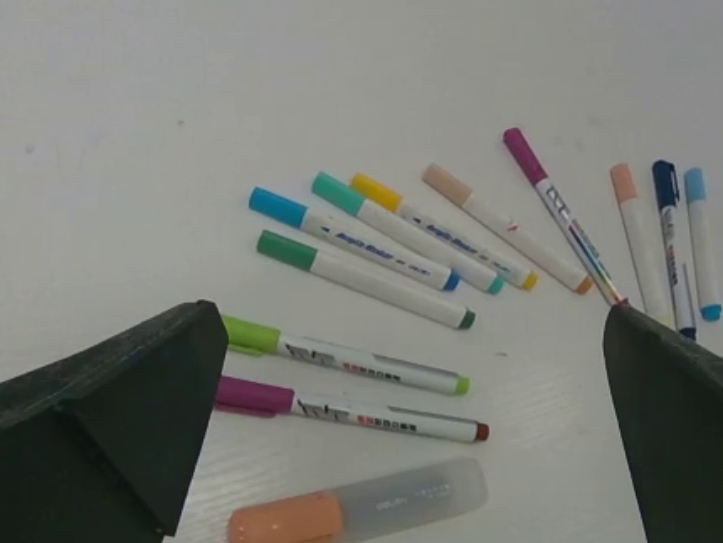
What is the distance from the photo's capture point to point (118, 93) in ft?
1.227

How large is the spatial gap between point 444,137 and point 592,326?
5.96 inches

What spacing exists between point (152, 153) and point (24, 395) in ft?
0.936

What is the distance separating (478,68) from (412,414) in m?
0.262

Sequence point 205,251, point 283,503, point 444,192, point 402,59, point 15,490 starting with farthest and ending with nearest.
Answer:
1. point 402,59
2. point 444,192
3. point 205,251
4. point 283,503
5. point 15,490

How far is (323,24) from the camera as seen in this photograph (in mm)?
439

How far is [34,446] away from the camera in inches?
3.45

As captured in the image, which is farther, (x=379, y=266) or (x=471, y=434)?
(x=379, y=266)

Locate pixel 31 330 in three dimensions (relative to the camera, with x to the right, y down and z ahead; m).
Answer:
(-0.145, 0.026, 0.306)

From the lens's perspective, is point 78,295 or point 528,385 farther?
point 528,385

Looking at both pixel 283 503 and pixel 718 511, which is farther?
pixel 283 503

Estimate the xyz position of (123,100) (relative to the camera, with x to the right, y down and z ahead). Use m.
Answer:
(-0.130, -0.095, 0.373)

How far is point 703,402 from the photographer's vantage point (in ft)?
0.297

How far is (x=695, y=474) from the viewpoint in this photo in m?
0.094

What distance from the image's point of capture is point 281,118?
39.5 centimetres

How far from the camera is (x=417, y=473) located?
0.312 meters

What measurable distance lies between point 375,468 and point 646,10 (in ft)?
1.540

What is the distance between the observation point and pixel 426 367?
0.337 meters

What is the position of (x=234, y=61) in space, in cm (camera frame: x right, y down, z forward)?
(-7.7, -12.8, 40.5)

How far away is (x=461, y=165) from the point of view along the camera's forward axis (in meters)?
0.414

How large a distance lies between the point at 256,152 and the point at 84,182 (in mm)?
90

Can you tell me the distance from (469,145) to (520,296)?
0.356 feet

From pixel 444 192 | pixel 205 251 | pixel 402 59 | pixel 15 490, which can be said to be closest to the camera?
pixel 15 490
